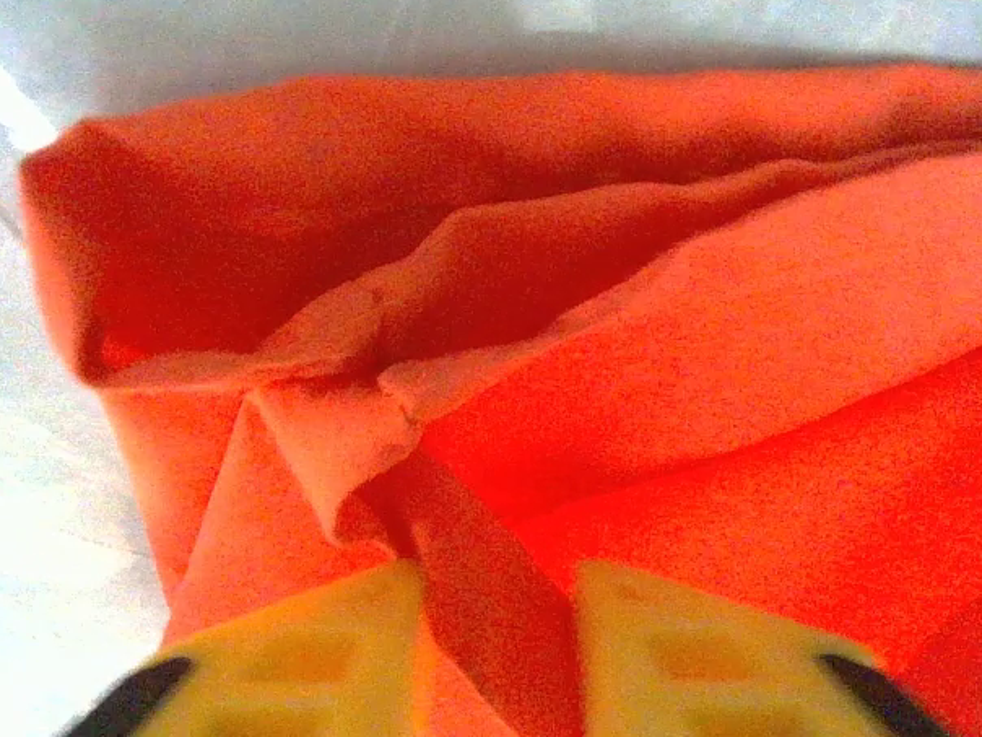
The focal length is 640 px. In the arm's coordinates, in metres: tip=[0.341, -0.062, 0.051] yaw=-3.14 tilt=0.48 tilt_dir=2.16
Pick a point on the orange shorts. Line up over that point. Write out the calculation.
Orange shorts: pixel (636, 329)
Spot straight below the gripper: (464, 460)
Gap right in the image ≈ 0.029 m
Gap up in the image ≈ 0.020 m
Image right, in the arm's axes = (cos(yaw), sin(yaw)) = (cos(-3.14), sin(-3.14)) = (-1.000, -0.002)
Image up, in the arm's axes = (-sin(yaw), cos(yaw)) = (0.002, -1.000)
Move = gap right * image right + gap up * image up = 0.029 * (-1.000, -0.002) + 0.020 * (0.002, -1.000) = (-0.029, -0.020) m
New position = tip + move = (0.341, -0.062) + (-0.029, -0.020) = (0.312, -0.082) m
Distance to move = sqrt((-0.029)^2 + (-0.020)^2) = 0.035 m
Lined up to begin with (within 0.02 m)? 0.035 >= 0.02, so no
